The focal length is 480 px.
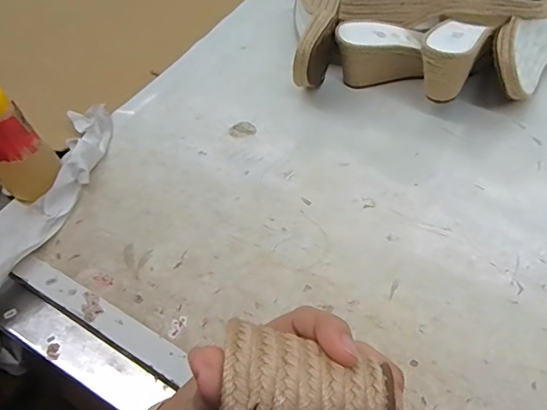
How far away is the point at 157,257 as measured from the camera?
479mm

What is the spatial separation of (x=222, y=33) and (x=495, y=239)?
482 mm

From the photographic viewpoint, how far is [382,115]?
587 millimetres

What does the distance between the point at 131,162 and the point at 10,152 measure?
131 millimetres

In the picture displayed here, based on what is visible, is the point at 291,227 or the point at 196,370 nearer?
the point at 196,370

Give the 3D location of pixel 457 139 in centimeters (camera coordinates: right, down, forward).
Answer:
(21.2, -7.4, 55.4)

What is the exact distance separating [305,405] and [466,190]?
15.61 inches

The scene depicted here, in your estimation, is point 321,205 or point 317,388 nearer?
point 317,388

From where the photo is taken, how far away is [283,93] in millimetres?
625

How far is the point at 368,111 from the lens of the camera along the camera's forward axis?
593mm

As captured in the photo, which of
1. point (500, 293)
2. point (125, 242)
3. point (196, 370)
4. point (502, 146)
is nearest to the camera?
point (196, 370)

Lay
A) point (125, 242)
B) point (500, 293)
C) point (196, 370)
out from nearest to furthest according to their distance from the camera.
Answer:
point (196, 370) → point (500, 293) → point (125, 242)

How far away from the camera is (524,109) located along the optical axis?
574mm

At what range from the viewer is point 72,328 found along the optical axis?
460mm

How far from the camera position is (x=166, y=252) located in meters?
0.482

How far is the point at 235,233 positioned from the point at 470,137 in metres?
0.292

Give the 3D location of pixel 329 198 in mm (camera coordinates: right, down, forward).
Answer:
(61, -6, 515)

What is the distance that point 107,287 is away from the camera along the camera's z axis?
1.505 ft

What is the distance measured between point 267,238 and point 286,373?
306mm

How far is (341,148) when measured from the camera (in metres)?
0.558

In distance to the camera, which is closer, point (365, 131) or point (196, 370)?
point (196, 370)

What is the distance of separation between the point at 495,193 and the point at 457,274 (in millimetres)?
113

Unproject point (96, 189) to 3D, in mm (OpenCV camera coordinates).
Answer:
(-201, -17, 546)
